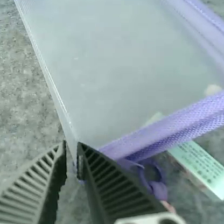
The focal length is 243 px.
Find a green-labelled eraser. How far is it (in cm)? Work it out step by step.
Position in the image: (202, 168)
Opposite edges: (190, 181), (212, 156)
Apparent span = √((212 - 190)² + (181 - 156)²) = 33 px
Real span ≈ 2.0 cm
Depth = focal length × real span / apparent span = 243 × 2.0 / 33 = 14.7 cm
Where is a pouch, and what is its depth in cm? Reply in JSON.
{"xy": [130, 60], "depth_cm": 19.3}
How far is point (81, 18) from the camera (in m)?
0.216
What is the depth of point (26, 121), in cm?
17.7
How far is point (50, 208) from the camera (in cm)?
9.3
